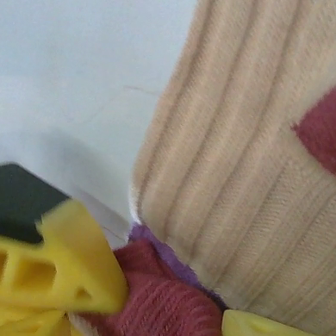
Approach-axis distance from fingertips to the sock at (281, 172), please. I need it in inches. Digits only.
0.7
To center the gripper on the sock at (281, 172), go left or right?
right
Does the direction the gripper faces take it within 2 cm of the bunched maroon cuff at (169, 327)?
Yes.
